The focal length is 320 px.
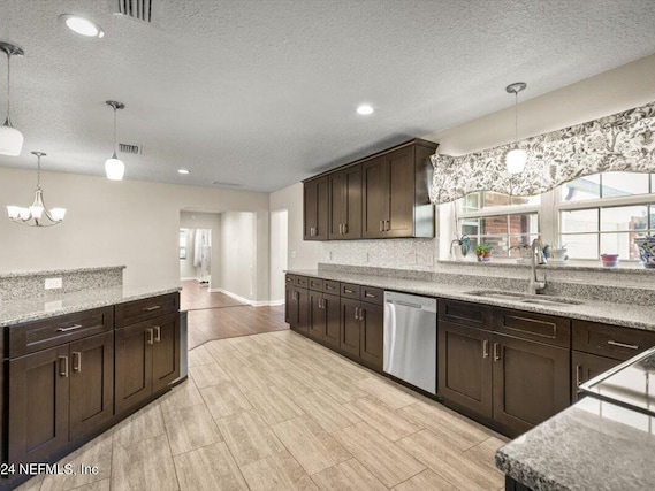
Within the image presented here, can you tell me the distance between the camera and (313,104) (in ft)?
9.21

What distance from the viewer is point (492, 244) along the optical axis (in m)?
3.15

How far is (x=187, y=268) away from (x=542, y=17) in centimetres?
1340

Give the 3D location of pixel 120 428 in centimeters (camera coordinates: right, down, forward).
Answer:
(-150, 133, 241)

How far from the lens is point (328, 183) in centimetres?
480

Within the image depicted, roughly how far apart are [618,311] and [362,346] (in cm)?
225

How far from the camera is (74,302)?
7.33 ft

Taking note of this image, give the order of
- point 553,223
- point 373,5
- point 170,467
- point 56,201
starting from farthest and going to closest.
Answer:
point 56,201 > point 553,223 > point 170,467 > point 373,5

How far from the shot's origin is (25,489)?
1823 mm

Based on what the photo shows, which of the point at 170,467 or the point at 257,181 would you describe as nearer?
the point at 170,467

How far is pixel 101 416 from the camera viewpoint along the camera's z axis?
226 cm

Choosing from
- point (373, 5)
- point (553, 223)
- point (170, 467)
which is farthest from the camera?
point (553, 223)

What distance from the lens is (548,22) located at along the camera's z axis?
1.74 metres

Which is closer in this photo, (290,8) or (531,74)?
(290,8)

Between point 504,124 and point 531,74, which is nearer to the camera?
point 531,74

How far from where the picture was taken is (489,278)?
291cm

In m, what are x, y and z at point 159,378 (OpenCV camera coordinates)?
(-1.41, 1.13, 2.80)

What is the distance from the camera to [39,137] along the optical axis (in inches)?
148

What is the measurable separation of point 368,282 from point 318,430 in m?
1.62

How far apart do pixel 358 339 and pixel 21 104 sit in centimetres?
378

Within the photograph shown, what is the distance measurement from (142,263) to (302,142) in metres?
4.24

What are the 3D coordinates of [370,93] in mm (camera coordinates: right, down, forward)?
(346, -1220, 2594)

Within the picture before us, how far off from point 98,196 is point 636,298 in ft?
23.7
